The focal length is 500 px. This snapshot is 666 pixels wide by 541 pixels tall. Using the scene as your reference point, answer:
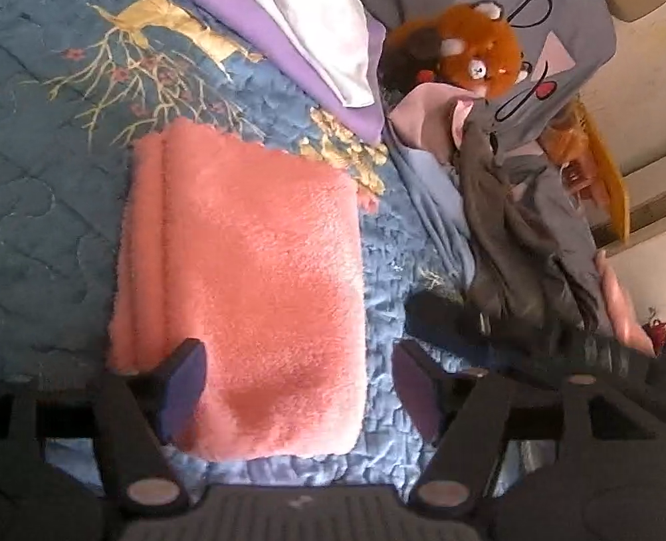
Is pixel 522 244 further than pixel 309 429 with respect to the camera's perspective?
Yes

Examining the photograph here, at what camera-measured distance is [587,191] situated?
103.2 cm

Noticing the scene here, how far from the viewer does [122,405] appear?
79mm

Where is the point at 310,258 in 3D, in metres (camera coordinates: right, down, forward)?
(-0.011, -0.006, 0.241)

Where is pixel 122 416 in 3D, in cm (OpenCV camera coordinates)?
(-3.5, 2.5, 7.6)

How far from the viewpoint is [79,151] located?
219 mm

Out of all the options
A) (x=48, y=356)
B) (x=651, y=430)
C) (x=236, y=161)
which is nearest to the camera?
(x=651, y=430)

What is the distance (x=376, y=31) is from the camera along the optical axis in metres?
0.585

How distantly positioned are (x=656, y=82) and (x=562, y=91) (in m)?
0.471

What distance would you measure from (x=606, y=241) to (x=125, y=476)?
4.210 feet

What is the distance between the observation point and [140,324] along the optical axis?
18.8cm

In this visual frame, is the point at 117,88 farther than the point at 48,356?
Yes

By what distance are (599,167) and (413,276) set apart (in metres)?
0.734

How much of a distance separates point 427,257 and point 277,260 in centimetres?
34.8

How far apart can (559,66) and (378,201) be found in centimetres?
64.2

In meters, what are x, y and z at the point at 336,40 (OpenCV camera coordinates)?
(0.006, -0.217, 0.433)

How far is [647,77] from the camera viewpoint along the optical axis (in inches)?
41.70

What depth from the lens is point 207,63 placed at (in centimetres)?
32.9

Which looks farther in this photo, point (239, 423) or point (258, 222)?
point (258, 222)

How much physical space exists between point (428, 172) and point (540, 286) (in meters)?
0.221

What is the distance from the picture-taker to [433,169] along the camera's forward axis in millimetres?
597

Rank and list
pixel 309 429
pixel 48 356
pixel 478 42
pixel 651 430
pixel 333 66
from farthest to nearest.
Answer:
pixel 478 42, pixel 333 66, pixel 309 429, pixel 48 356, pixel 651 430

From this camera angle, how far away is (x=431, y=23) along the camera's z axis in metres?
0.652
